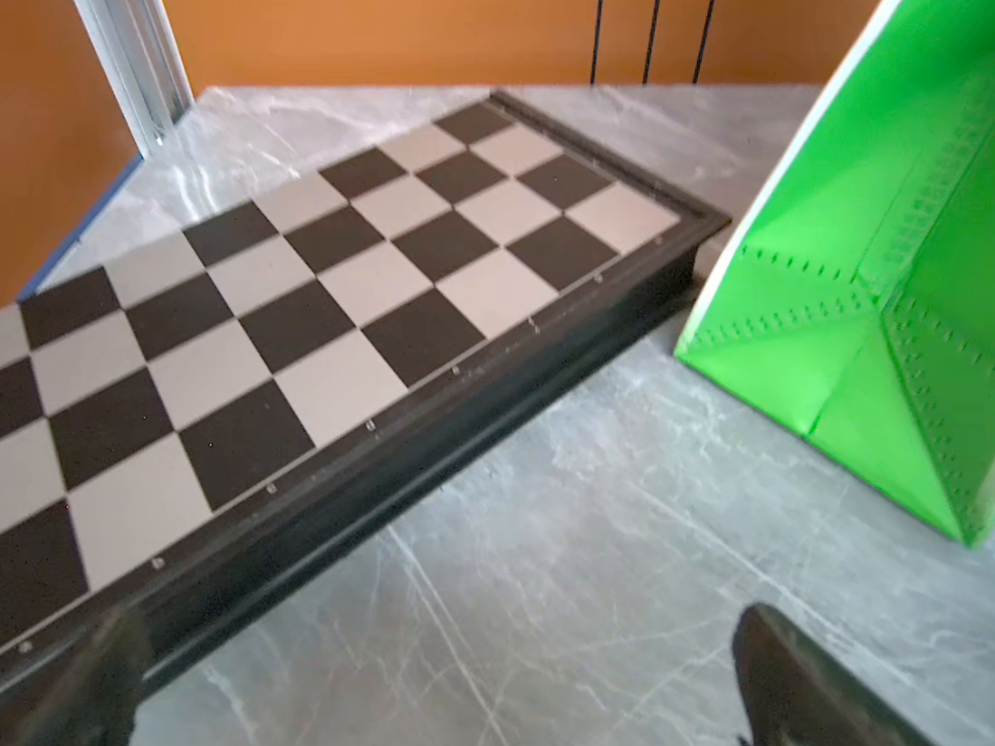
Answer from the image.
- Compared to the green bag seen at (956, 184), is the folded chessboard seen at (253, 327) down or up on screen?
- down
- In what sideways direction, relative to this photo, does the green bag seen at (956, 184) have to be moved to line up with the gripper?
- left
- Tell me: which way should the gripper move sideways to line up with the folded chessboard seen at (253, 327), left or right?
- left
